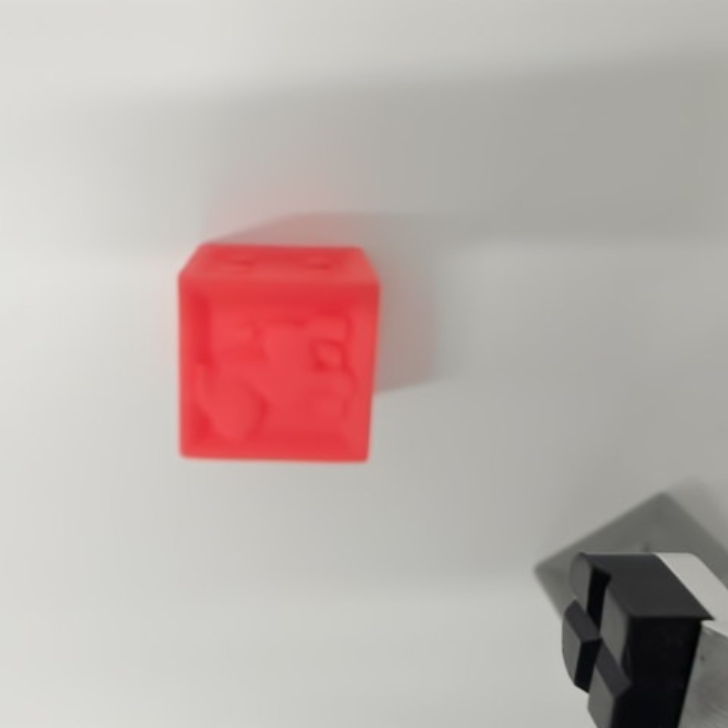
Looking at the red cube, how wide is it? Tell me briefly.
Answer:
5.3 centimetres or so.
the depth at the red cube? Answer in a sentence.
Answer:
It's roughly 20.9 centimetres from the lens.
